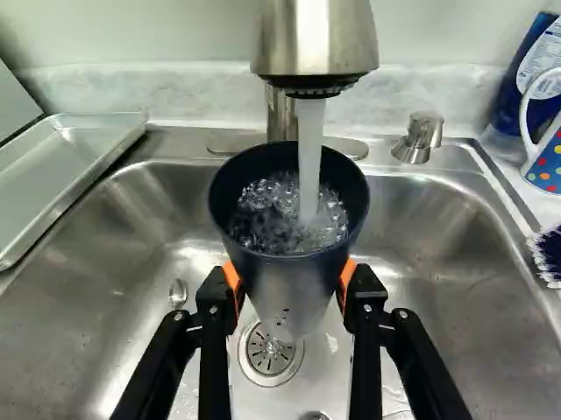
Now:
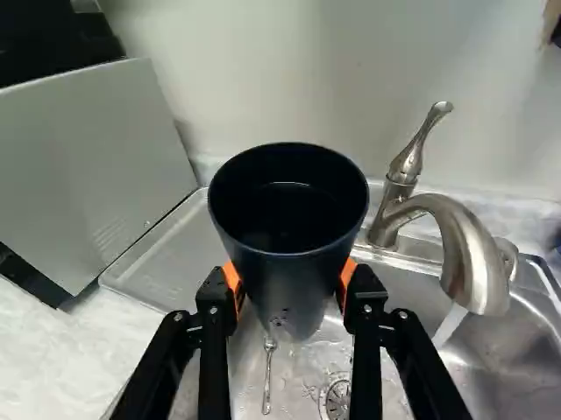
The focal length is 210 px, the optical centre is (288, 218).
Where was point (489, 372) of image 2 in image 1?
[423, 278]
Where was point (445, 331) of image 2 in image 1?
[306, 193]
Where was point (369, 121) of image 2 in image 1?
out of view
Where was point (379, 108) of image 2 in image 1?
out of view
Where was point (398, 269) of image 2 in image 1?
hidden
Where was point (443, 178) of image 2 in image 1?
hidden
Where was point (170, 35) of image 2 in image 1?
out of view
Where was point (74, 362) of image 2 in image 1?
out of view
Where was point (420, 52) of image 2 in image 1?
out of view
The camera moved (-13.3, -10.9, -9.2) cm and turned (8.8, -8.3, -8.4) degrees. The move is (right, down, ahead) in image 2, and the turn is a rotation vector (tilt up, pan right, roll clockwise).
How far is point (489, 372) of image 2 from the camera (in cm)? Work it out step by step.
Same point in image 1: (423, 278)
Lens distortion: too large to triangulate
Estimated depth ≈ 39.7 cm
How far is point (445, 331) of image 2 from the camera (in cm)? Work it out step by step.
Same point in image 1: (306, 193)
Lens distortion: small
Without the rotation = (306, 193) rotated by (-8.8, 8.3, 8.4) degrees = (338, 230)
Disparity in x = 338 − 445 = -107 px
Pixels from centre = 338 − 288 = 50 px
Depth = (focal length × move right − pixels from centre × move ahead) / disparity = (210 × (-13.3) − 50 × (-9.2)) / (-107) = (-2793 − (-460)) / (-107) = -2333 / (-107) = 21.8 cm
